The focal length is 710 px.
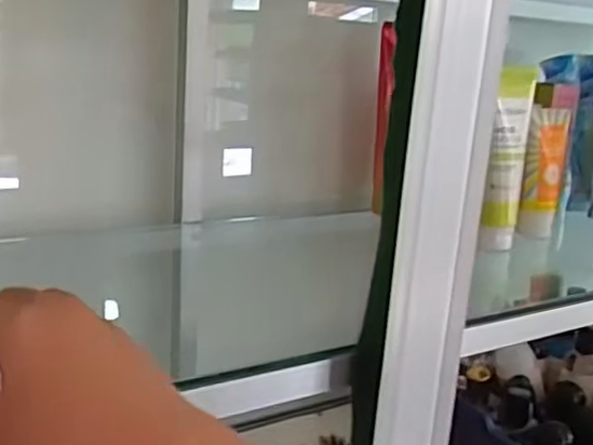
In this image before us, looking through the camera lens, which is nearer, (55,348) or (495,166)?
(55,348)

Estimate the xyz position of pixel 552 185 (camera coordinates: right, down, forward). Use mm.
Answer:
(241, -35, 665)

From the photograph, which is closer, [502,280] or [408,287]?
[408,287]

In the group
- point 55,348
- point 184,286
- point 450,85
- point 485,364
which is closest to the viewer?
point 55,348

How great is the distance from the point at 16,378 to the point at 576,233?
66.2 centimetres

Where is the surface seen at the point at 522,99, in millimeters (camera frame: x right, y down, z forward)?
(196, -106, 615)

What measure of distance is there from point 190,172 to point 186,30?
123mm

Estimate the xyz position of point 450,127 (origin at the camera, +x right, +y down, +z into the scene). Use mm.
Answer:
(81, -49, 372)

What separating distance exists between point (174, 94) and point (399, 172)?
0.33 m

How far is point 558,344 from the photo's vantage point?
75.3 cm

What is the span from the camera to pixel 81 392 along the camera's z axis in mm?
283

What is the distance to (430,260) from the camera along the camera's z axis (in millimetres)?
388

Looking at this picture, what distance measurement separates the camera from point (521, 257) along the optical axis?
2.324ft

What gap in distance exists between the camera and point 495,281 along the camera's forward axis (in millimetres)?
637

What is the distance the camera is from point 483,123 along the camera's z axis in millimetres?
382

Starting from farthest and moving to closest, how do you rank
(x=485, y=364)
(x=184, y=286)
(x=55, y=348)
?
(x=485, y=364) → (x=184, y=286) → (x=55, y=348)

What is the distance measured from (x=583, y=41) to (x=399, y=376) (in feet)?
3.66

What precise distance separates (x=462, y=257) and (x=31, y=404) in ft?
0.77

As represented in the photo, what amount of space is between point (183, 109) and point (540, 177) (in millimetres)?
335

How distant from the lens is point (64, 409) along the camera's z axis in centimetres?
28.3

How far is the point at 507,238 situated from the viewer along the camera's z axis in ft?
2.04

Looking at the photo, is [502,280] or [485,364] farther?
[485,364]

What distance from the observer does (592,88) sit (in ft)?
2.52
